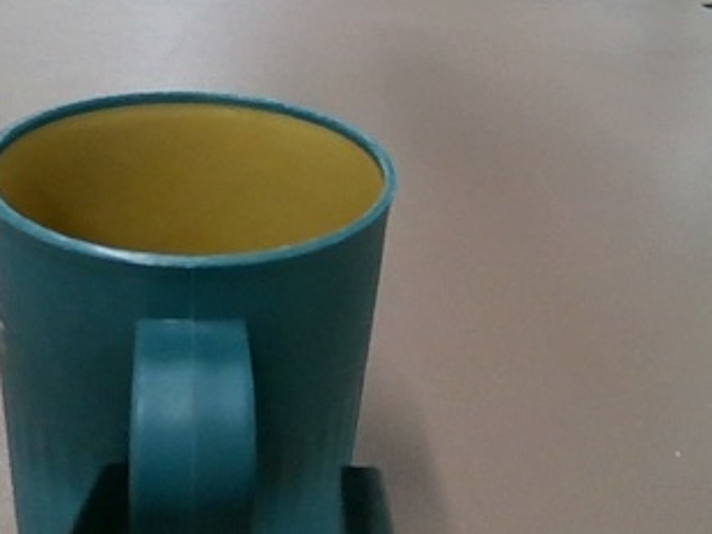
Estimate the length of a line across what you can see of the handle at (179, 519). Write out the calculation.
Real span ≈ 1.8 cm
Opposite edges: (129, 519), (250, 519)
Span in the image = 250 - 129 = 121 px
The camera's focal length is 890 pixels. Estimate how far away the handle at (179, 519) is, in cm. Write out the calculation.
Distance from the camera = focal length · real span / span in the image = 890 · 1.8 / 121 = 13.2 cm
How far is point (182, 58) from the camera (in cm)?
56.4
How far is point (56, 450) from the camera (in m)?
0.16
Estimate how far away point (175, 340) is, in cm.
13.4
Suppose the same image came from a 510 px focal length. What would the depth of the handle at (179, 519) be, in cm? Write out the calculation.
Distance from the camera = focal length · real span / span in the image = 510 · 1.8 / 121 = 7.6 cm
